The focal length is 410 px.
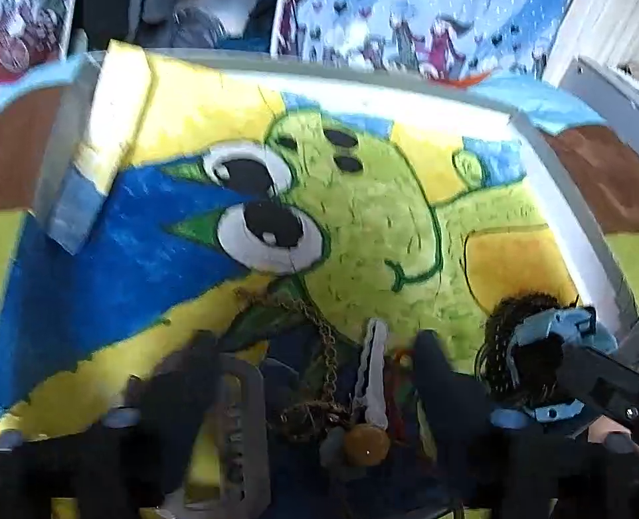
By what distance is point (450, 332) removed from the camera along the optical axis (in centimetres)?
20.9

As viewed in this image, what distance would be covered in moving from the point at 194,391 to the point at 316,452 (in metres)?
0.081

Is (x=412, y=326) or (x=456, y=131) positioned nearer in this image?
(x=412, y=326)

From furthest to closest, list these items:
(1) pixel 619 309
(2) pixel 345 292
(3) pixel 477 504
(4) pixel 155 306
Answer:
1. (1) pixel 619 309
2. (2) pixel 345 292
3. (4) pixel 155 306
4. (3) pixel 477 504

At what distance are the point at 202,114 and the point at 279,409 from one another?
0.170m

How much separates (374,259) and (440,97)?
0.164m

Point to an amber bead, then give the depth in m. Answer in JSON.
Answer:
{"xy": [366, 443], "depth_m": 0.146}

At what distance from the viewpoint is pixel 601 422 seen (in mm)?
220

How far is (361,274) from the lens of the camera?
21.1 cm

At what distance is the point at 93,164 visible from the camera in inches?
7.09

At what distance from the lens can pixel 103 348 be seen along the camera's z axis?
0.147 metres

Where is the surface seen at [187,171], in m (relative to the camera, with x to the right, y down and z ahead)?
(-0.071, -0.047, 0.209)

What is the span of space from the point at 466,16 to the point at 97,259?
841mm

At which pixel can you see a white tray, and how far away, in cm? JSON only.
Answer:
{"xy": [568, 211], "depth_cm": 28.7}

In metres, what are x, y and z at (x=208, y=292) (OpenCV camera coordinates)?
(-0.049, 0.015, 0.178)

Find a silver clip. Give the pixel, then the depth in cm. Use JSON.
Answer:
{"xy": [237, 443], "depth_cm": 12.8}

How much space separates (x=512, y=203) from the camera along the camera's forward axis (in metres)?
0.294

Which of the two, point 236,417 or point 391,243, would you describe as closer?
point 236,417

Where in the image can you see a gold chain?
[323,337]

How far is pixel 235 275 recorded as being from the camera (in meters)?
0.187

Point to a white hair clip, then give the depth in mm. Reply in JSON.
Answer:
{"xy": [372, 371], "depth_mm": 178}

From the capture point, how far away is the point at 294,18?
0.701 meters
